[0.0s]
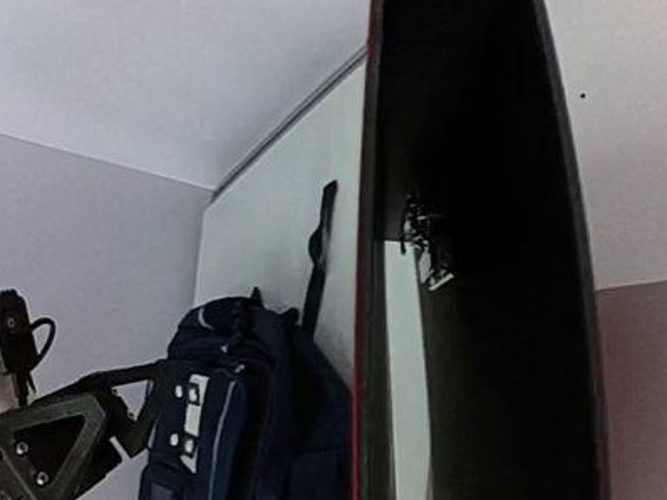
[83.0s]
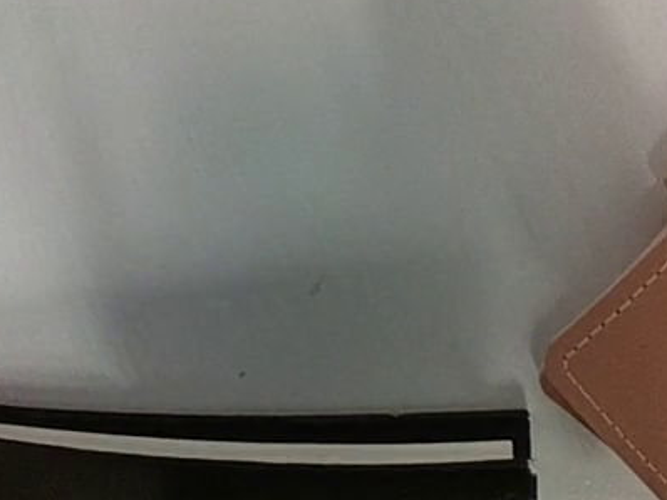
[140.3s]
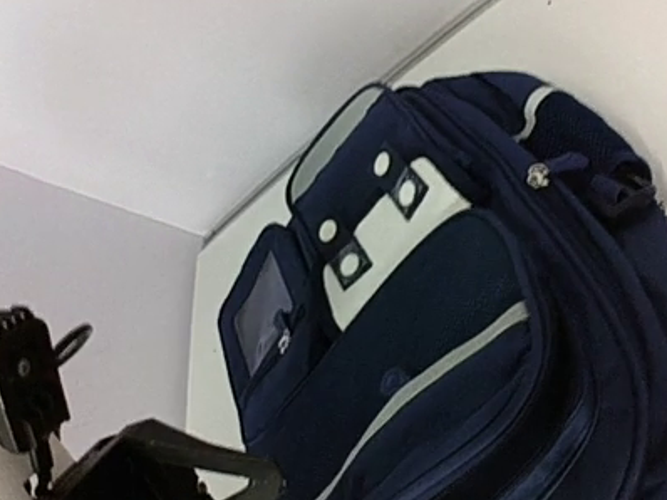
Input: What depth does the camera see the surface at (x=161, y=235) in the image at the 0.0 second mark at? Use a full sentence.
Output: The estimated depth of the surface at (x=161, y=235) in the image at the 0.0 second mark from the camera is 927 millimeters.
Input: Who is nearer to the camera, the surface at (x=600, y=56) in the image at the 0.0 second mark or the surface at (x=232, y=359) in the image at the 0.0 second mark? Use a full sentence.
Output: In the depth comparison of the surface at (x=600, y=56) in the image at the 0.0 second mark and the surface at (x=232, y=359) in the image at the 0.0 second mark, the closer one is the surface at (x=600, y=56) in the image at the 0.0 second mark.
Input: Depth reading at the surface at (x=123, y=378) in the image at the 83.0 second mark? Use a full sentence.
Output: From the look of it, the surface at (x=123, y=378) in the image at the 83.0 second mark is 128 millimeters from the camera.
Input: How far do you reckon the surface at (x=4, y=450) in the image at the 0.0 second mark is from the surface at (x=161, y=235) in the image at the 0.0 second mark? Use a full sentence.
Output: Going straight from the surface at (x=4, y=450) in the image at the 0.0 second mark to the surface at (x=161, y=235) in the image at the 0.0 second mark covers 662 millimeters.
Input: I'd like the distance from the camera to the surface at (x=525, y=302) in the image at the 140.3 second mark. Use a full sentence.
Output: The surface at (x=525, y=302) in the image at the 140.3 second mark is at a depth of 243 millimeters.
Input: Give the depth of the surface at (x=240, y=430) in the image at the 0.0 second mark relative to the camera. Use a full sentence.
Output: The distance from the camera to the surface at (x=240, y=430) in the image at the 0.0 second mark is 464 millimeters.
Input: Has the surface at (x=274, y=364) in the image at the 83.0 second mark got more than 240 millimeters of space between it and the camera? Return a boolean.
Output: False
